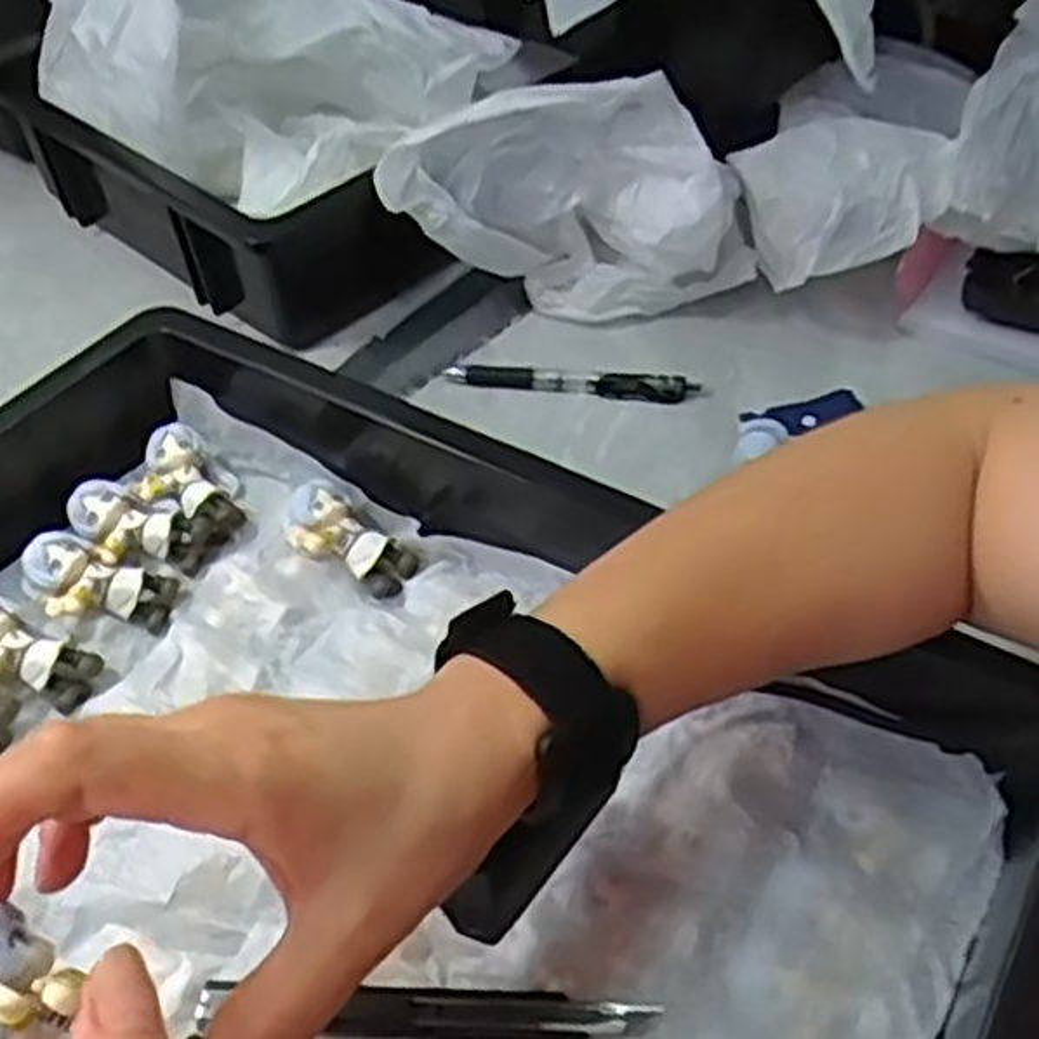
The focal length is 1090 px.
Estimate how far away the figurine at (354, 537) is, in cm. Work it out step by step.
Opposite edges: (293, 495), (410, 579)
Real size across the view ≈ 6.4 cm
Apparent size = √((410 - 293)² + (579 - 495)²) = 144 px
Distance from the camera = focal length · real size / apparent size = 1090 · 6.4 / 144 = 48.4 cm
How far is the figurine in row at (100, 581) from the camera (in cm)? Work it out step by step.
Opposite edges: (21, 556), (170, 619)
Real size across the view ≈ 7.0 cm
Apparent size = √((170 - 21)² + (619 - 556)²) = 162 px
Distance from the camera = focal length · real size / apparent size = 1090 · 7.0 / 162 = 47.1 cm
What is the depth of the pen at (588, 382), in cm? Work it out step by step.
Opposite edges: (444, 377), (701, 392)
Real size across the view ≈ 14.2 cm
Apparent size = √((701 - 444)² + (392 - 377)²) = 257 px
Distance from the camera = focal length · real size / apparent size = 1090 · 14.2 / 257 = 60.2 cm
